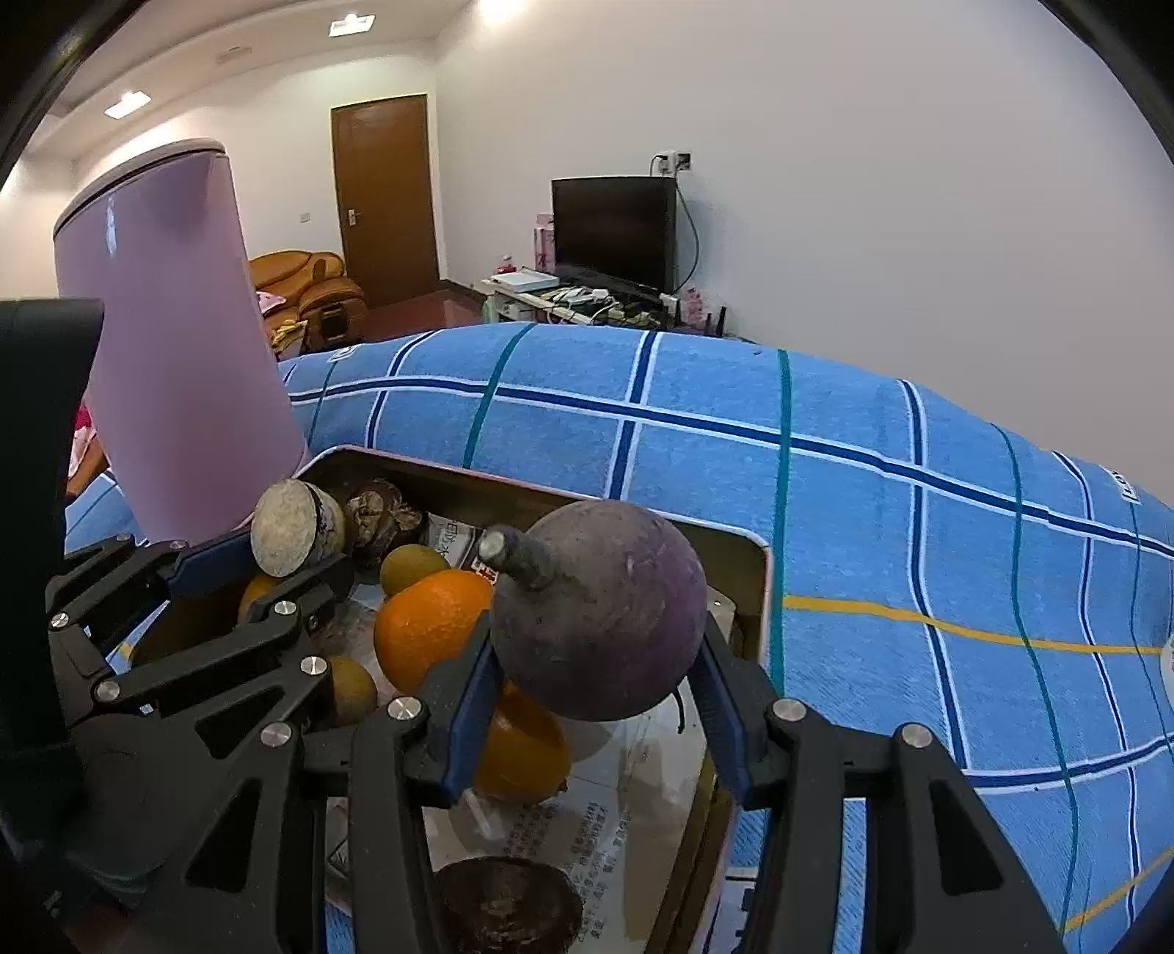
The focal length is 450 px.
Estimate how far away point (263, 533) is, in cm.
13.5
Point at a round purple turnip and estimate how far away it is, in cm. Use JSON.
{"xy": [596, 614], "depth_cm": 8.4}
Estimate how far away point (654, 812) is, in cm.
11.6
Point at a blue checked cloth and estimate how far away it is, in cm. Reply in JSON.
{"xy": [968, 581], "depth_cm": 17.2}
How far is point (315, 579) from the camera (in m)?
0.129
